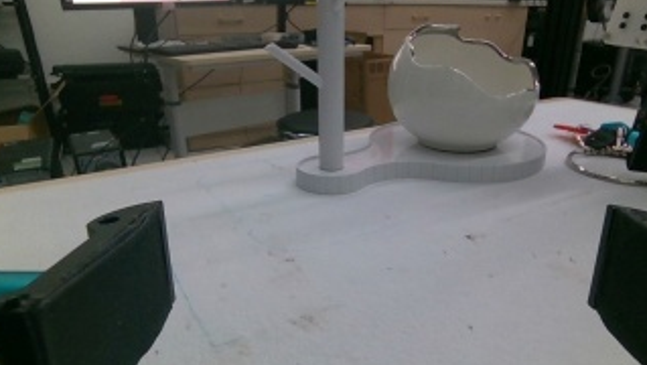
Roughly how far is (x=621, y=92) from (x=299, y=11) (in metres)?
2.73

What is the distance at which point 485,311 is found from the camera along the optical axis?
211 millimetres

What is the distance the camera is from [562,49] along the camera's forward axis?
8.296 ft

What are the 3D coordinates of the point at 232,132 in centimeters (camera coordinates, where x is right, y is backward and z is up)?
(-42.0, -206.4, 22.8)

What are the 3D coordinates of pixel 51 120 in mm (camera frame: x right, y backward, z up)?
(-1459, -2411, 331)

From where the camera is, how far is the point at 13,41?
8.878ft

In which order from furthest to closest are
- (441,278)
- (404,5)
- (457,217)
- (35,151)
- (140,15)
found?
(404,5), (140,15), (35,151), (457,217), (441,278)

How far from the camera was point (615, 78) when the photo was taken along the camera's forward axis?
3.32m

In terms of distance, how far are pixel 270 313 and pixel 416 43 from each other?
30.2 cm

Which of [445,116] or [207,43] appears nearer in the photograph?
[445,116]

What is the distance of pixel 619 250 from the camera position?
0.277 ft

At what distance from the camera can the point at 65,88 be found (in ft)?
7.63

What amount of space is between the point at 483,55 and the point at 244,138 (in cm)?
176.5

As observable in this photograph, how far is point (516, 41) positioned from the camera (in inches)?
125.51

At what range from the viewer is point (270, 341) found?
0.638 ft

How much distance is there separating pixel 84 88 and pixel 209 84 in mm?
891

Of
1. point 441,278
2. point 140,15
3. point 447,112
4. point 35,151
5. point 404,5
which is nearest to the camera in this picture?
point 441,278

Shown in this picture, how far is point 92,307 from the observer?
6.4 cm

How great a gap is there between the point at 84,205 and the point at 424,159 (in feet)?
0.92

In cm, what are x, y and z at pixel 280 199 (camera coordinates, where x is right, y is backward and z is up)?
(-3.3, -34.6, -1.4)

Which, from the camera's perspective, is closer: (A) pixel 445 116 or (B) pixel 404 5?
(A) pixel 445 116

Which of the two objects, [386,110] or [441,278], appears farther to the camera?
[386,110]

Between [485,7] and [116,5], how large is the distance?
237.6 centimetres
